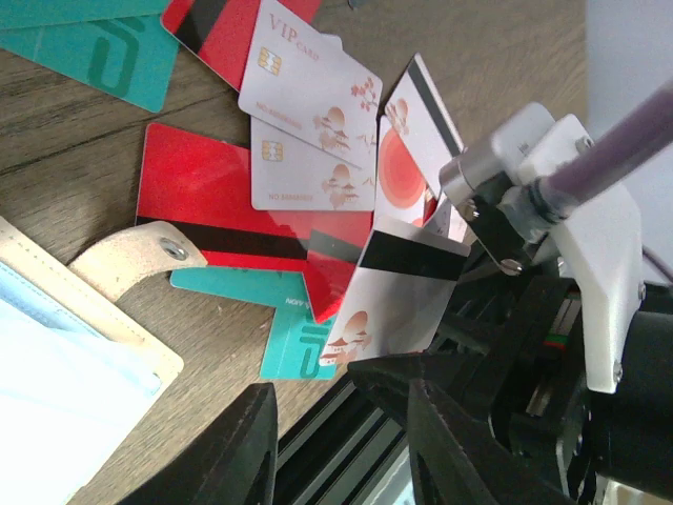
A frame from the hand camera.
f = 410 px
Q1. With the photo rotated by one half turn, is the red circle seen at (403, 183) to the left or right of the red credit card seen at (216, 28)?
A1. left

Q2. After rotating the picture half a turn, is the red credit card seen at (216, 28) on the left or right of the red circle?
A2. right

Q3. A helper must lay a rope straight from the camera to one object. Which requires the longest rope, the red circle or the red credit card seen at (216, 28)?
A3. the red circle

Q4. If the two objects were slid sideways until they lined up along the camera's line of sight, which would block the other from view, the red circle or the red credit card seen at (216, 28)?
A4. the red credit card

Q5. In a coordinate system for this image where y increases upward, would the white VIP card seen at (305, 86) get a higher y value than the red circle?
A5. yes

